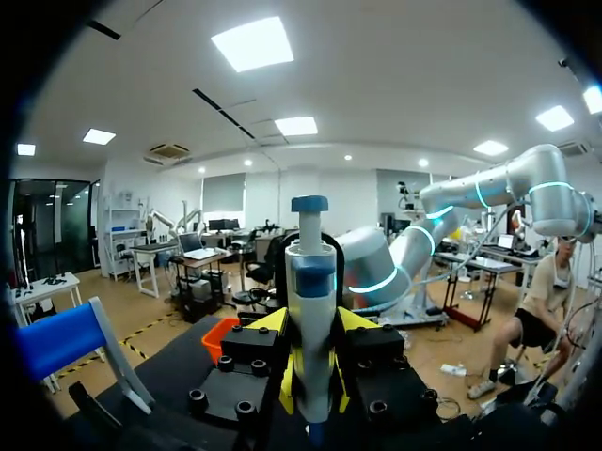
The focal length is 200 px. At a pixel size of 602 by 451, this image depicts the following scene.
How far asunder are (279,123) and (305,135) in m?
0.713

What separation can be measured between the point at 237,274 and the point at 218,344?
11.542 ft

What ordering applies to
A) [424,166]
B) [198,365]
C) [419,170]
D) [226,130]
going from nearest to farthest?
[198,365] < [226,130] < [424,166] < [419,170]

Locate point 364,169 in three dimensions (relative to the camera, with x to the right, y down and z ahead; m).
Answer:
(1.452, -1.759, 5.044)

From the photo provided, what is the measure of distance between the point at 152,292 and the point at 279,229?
3.213 metres

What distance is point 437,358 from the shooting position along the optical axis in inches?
47.02

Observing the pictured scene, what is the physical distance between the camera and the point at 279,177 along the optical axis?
5.277 m

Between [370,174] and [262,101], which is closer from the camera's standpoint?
[262,101]

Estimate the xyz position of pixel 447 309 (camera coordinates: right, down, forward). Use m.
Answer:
(1.692, 0.927, 1.922)

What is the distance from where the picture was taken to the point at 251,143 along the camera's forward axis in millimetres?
3493

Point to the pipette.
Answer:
(310, 311)

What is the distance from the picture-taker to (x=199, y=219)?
303.4 centimetres

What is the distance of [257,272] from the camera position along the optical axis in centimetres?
218.4

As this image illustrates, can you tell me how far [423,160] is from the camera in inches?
147.73

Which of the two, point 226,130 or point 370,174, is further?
point 370,174

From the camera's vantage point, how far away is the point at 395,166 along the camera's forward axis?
15.172 feet

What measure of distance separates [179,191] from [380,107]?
5.532 m

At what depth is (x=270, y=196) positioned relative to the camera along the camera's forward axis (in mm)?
5348
